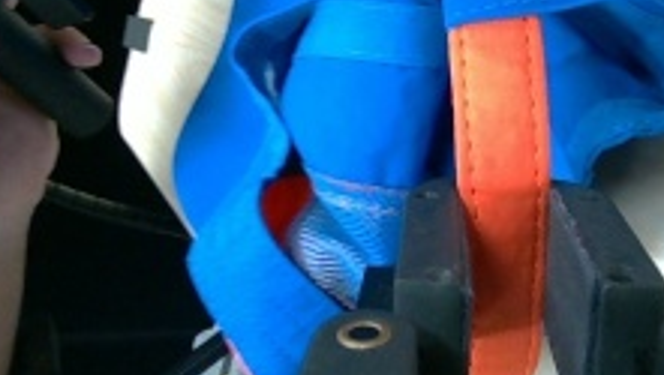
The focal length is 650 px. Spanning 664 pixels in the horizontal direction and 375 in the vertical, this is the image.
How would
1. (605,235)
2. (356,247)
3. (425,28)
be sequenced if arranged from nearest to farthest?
(605,235)
(425,28)
(356,247)

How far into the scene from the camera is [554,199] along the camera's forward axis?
0.093 m

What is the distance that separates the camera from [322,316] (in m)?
0.166

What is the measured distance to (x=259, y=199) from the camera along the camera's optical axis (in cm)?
18.8

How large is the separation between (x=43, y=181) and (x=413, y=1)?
0.222 metres

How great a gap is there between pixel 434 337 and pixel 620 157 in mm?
70

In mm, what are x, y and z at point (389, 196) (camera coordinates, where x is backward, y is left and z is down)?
(-145, -13, 2)

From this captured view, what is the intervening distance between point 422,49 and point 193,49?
23.5cm

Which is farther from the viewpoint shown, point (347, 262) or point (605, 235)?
point (347, 262)

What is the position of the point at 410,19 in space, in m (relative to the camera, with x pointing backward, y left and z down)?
(-0.141, -0.017, -0.037)

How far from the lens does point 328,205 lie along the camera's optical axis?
0.163 metres

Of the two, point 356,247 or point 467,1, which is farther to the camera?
point 356,247

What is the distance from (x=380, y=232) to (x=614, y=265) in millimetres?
78

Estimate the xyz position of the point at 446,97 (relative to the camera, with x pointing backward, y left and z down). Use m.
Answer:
(-0.143, -0.026, -0.020)

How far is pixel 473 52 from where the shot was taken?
0.095m

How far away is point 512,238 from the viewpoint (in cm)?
9.9

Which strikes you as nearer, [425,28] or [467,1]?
[467,1]

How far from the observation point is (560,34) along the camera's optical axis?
110mm

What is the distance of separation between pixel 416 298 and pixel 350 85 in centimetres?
8.3

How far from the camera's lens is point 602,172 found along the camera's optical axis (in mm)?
127

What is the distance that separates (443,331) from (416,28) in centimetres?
8.2

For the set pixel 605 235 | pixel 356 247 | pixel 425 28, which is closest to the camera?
pixel 605 235

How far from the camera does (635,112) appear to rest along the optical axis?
0.330 feet
